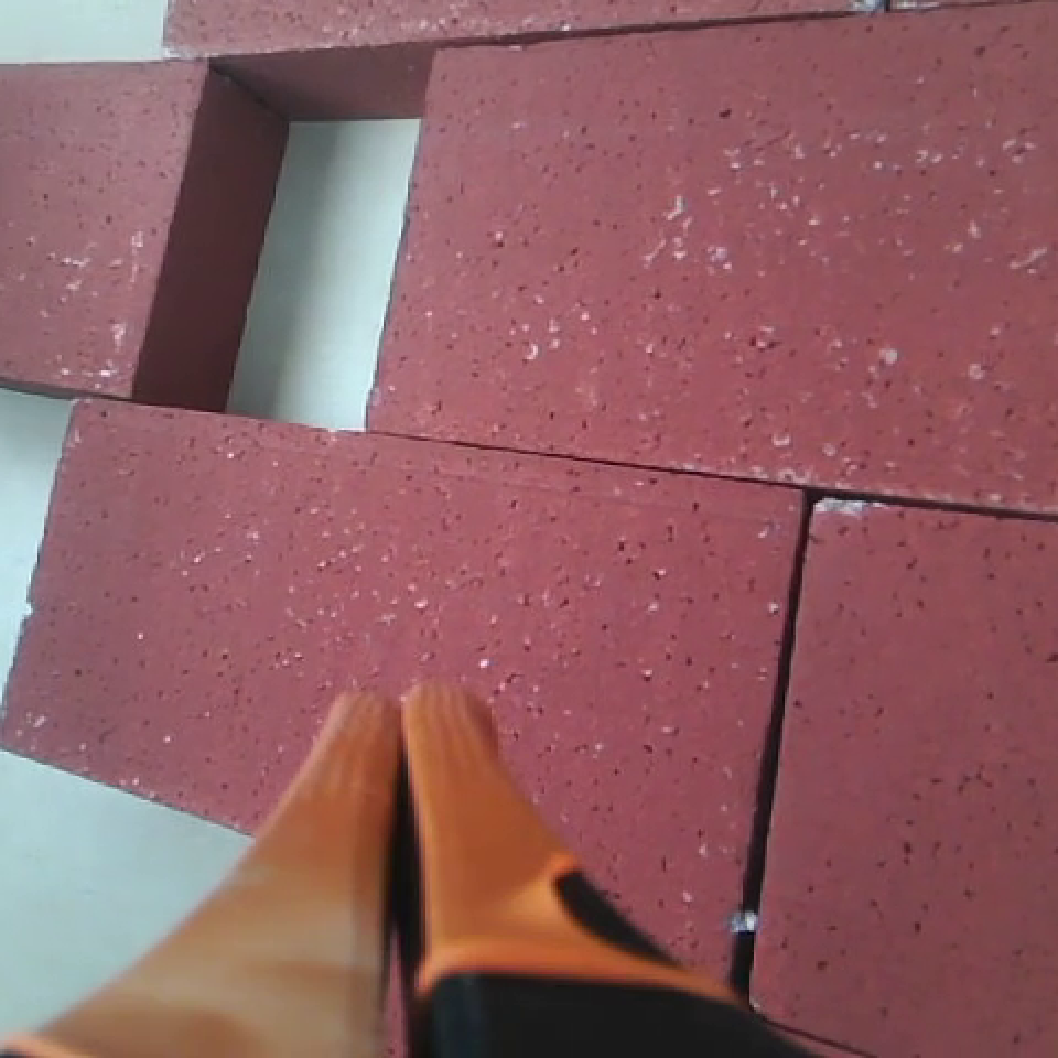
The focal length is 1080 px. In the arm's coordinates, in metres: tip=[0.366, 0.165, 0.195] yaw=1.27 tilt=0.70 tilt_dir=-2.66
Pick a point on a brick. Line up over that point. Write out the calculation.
Brick: pixel (803, 252)
Where the gripper would land: (741, 694)
Offset right in the image ≈ 0.016 m
Offset up in the image ≈ 0.108 m
Image right, in the arm's axes = (cos(yaw), sin(yaw)) = (cos(1.27), sin(1.27)) = (0.296, 0.955)
Image up, in the arm's axes = (-sin(yaw), cos(yaw)) = (-0.955, 0.296)
Move = offset right * image right + offset up * image up = 0.016 * (0.296, 0.955) + 0.108 * (-0.955, 0.296) = (-0.098, 0.047) m
New position = tip + move = (0.366, 0.165) + (-0.098, 0.047) = (0.268, 0.212) m
Distance to move = sqrt((-0.098)^2 + 0.047^2) = 0.109 m
Lined up before the move (within 0.02 m)? 0.109 >= 0.02, so no
